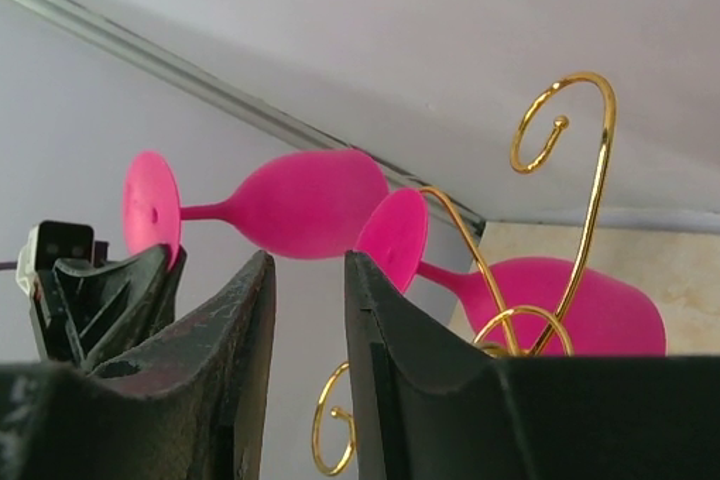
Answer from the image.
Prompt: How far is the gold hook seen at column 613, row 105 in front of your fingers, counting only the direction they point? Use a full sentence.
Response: Looking down the gripper's axis, the fingertips are behind the gold hook seen at column 613, row 105 by 74 millimetres.

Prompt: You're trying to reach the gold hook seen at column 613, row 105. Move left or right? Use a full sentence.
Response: With the gripper as reference, the gold hook seen at column 613, row 105 sits to the right.

